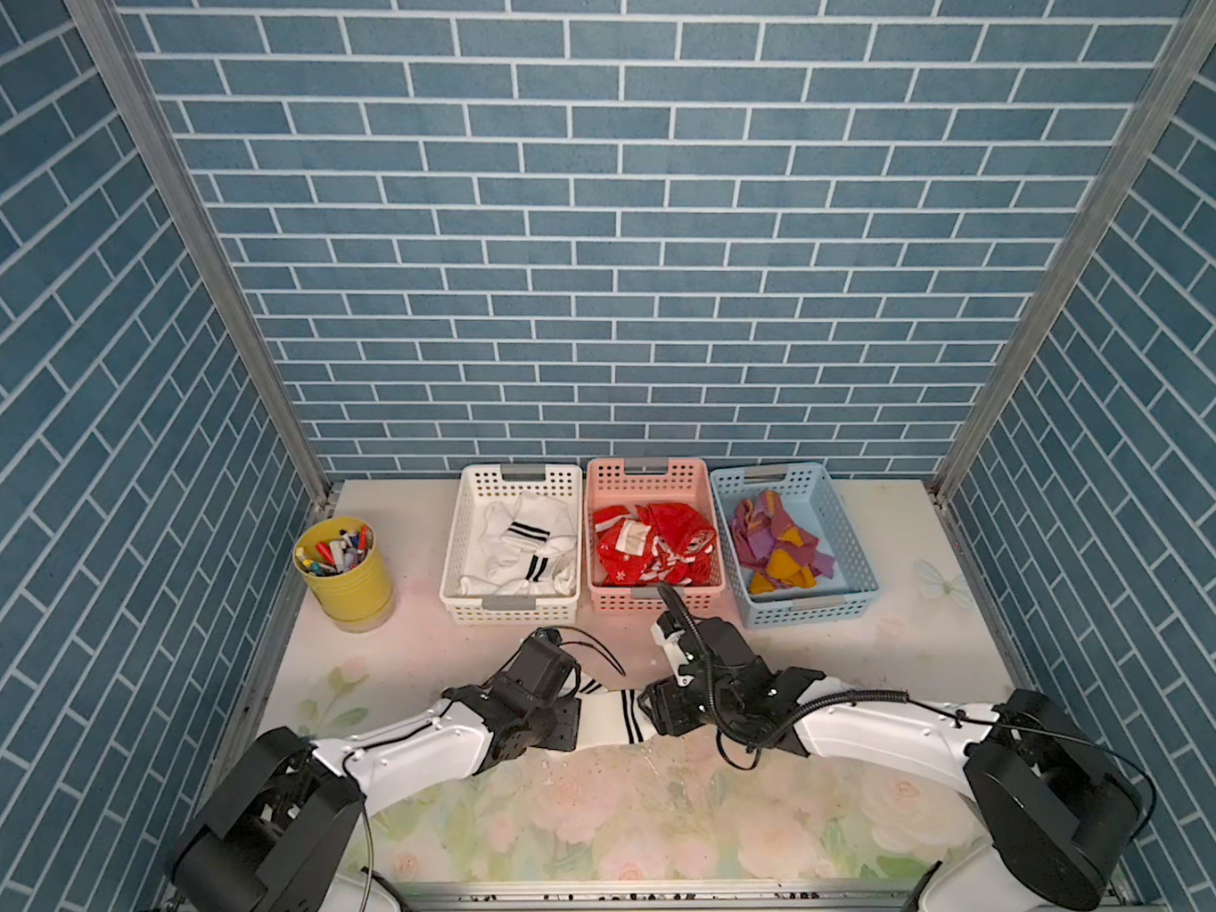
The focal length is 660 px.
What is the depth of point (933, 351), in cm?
105.4
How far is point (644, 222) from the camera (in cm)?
88.7
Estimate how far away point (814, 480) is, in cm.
117.9
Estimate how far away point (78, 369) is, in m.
0.699
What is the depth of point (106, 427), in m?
0.742
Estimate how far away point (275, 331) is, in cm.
101.6
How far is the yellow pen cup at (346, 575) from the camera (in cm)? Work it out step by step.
Opposite edges: (313, 591), (378, 559)
Real span ~ 10.7 cm
Span in the image = sqrt((378 - 313)**2 + (591 - 559)**2) = 72 px
Depth = focal length * real span / span in the image = 660 * 10.7 / 72 = 98.1 cm
